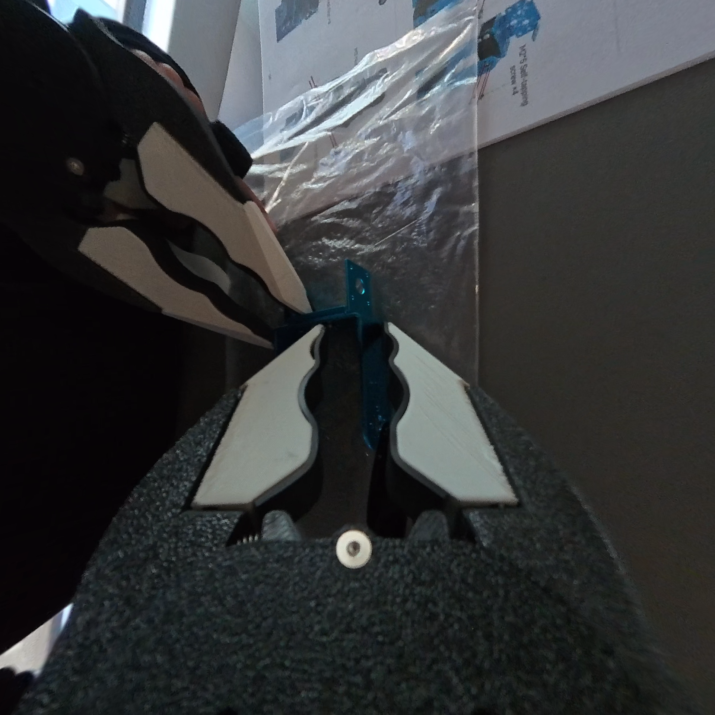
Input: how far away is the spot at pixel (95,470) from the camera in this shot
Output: I'd estimate 22.7 centimeters.
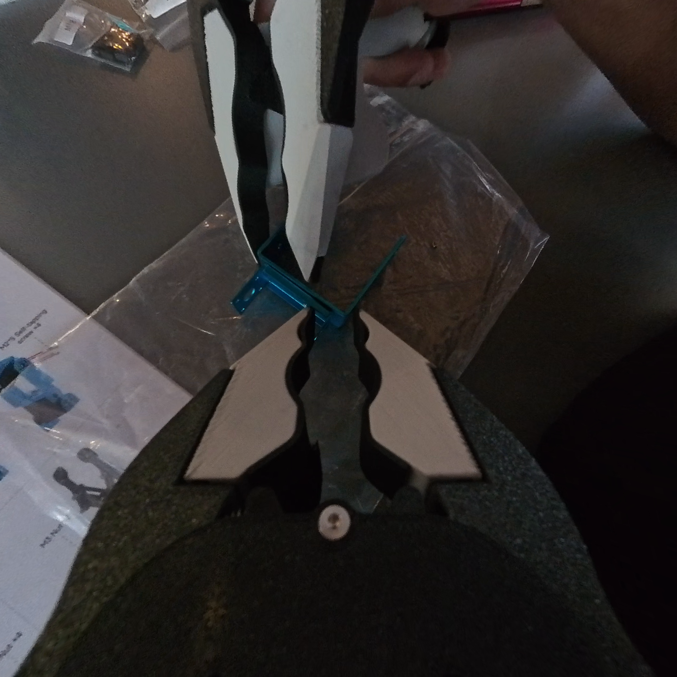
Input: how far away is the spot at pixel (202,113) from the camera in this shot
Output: I'd estimate 18.6 centimeters.
